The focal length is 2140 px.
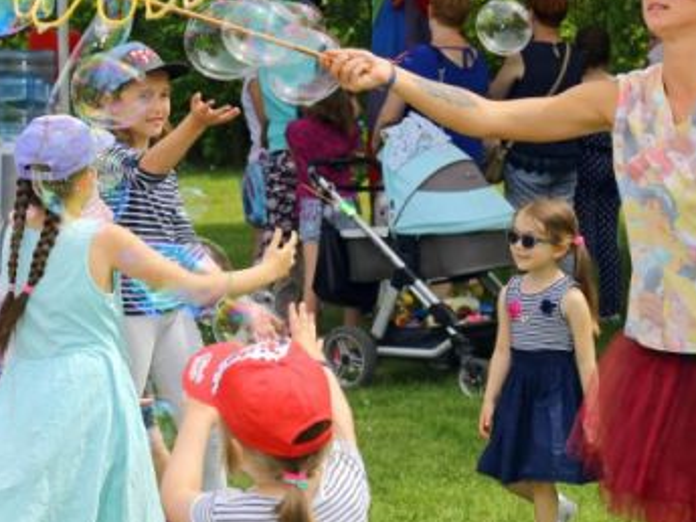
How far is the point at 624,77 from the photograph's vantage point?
4.62 m

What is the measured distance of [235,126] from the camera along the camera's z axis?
22.0m

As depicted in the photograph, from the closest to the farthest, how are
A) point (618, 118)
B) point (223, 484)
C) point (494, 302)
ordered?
point (618, 118) → point (223, 484) → point (494, 302)

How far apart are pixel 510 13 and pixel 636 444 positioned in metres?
4.22

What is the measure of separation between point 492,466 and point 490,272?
3416 mm

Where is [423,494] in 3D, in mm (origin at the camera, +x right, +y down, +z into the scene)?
(269, 830, 7629)

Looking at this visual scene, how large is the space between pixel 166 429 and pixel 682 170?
3873 mm

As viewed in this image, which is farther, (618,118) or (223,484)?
(223,484)

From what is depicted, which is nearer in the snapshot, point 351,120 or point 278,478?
point 278,478

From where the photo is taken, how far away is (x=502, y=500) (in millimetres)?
7536

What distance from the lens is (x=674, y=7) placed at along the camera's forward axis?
4.40 meters

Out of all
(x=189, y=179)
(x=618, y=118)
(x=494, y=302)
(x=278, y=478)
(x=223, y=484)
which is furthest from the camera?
(x=189, y=179)

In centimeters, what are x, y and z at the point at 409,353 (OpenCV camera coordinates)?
(29, 43, 1001)

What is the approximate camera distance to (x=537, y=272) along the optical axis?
21.8 feet

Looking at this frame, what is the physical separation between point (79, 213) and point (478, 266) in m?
4.54

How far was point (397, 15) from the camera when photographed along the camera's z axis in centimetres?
1099

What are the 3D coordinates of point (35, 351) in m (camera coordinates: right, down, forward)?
(-0.77, 0.22, 5.27)

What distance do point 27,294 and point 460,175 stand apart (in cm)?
466

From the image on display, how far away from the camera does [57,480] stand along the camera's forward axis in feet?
17.0

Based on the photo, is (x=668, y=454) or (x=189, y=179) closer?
(x=668, y=454)

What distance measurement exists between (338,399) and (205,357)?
302mm

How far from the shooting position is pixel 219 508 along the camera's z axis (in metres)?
3.93

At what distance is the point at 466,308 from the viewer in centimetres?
1003
